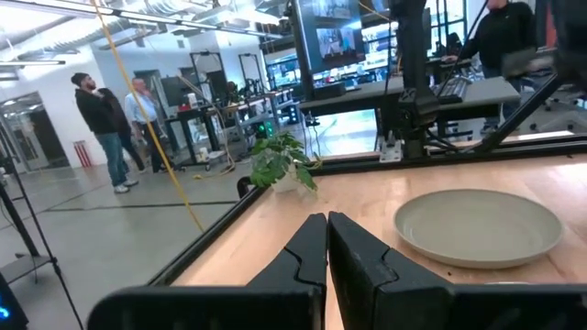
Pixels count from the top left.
Question: Relative to the camera, is pixel (458,104) nearer than pixel (204,36)?
Answer: Yes

Question: Which is at a greater distance from the camera, pixel (382,176) or pixel (541,120)? Answer in a sentence.
Answer: Pixel (541,120) is farther.

Question: Pixel (42,298) or pixel (67,208), farther from camera? Tell me briefly.
Answer: Pixel (67,208), by depth.

Question: How far away from the viewer does pixel (177,162) sit in m? Answer in a sentence.
Answer: It's roughly 4.07 m from the lens.

Question: how far away is pixel (42,298) from pixel (177,162)
In m, please. Tell me briefly.
Answer: 2.41 m or so.

